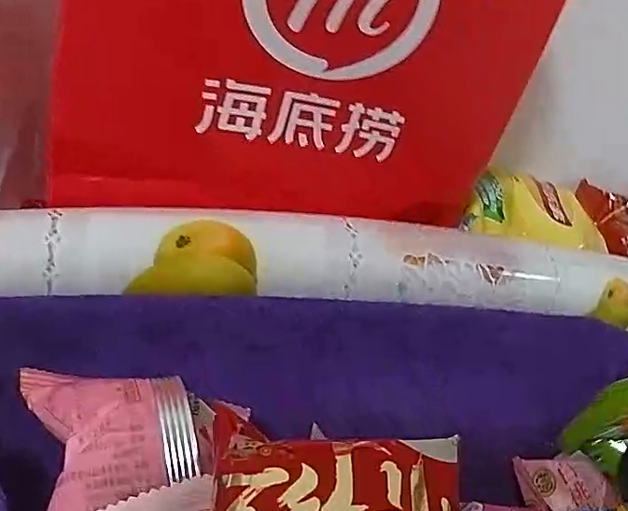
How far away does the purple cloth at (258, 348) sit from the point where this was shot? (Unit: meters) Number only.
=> 0.229
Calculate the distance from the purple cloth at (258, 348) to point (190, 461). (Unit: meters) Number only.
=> 0.094
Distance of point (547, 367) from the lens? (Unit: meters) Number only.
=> 0.279
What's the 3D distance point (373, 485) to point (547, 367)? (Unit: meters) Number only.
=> 0.210
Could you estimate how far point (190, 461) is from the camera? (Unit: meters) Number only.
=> 0.137
